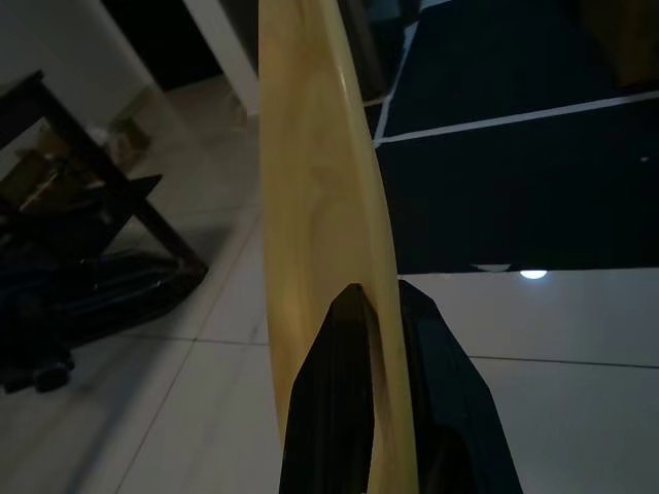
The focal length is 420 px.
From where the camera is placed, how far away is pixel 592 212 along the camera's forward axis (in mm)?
913

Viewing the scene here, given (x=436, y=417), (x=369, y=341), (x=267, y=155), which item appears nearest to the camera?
(x=436, y=417)

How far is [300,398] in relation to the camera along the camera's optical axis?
0.238ft

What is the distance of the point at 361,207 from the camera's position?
74mm

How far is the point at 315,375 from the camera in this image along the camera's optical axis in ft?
0.245

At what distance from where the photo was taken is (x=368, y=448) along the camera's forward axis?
2.63 inches

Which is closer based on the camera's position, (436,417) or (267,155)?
(436,417)

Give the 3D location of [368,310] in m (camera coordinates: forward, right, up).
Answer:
(0.093, 0.008, -0.015)

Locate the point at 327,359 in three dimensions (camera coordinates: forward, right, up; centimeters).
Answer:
(7.5, 0.0, -2.1)

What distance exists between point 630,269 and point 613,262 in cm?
3.0

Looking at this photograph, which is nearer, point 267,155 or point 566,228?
point 267,155

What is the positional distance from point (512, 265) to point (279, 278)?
2.674 feet

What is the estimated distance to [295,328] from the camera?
19.4 centimetres

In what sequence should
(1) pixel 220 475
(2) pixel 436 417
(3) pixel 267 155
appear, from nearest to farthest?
(2) pixel 436 417
(3) pixel 267 155
(1) pixel 220 475

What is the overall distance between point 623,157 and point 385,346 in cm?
114.7

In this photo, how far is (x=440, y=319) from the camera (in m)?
0.083

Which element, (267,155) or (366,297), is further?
(267,155)

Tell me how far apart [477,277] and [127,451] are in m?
0.862

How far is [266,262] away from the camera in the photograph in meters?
0.217

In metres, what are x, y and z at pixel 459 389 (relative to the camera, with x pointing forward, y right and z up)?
(0.070, 0.021, -0.024)

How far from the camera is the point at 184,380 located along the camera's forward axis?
1015 mm

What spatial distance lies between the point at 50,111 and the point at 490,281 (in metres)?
1.053

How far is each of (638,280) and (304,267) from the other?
865mm
